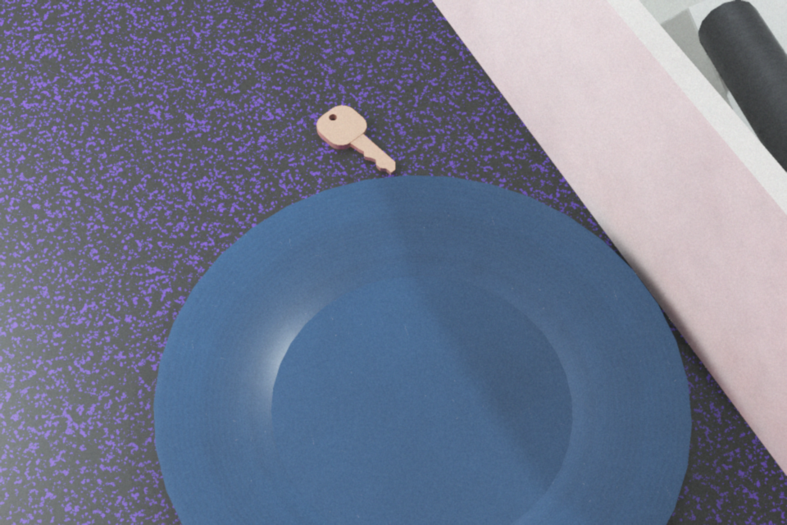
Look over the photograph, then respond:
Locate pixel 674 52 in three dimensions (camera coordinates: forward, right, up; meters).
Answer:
(0.489, 0.104, 0.078)

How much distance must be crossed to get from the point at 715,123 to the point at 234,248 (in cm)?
21.1

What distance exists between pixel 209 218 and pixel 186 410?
102 mm

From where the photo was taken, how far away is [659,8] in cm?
65.7

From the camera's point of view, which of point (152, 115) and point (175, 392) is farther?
point (152, 115)

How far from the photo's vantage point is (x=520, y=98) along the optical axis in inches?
24.13

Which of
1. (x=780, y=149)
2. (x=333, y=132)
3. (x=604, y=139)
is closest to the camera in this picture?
(x=780, y=149)

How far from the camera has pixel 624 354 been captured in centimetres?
54.4

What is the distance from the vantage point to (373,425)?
53.4 cm

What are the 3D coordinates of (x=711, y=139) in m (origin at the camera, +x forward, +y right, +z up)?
(0.475, 0.115, 0.044)

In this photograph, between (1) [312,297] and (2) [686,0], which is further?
(2) [686,0]

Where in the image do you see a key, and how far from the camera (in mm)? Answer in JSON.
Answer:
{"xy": [352, 136], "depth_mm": 612}

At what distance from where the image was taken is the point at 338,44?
647 mm

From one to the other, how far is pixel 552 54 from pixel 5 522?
29.5cm

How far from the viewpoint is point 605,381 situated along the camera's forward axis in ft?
1.772

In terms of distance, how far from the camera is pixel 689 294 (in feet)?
1.775

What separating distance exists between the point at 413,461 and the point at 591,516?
7.3 cm

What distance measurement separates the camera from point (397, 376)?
0.546 metres
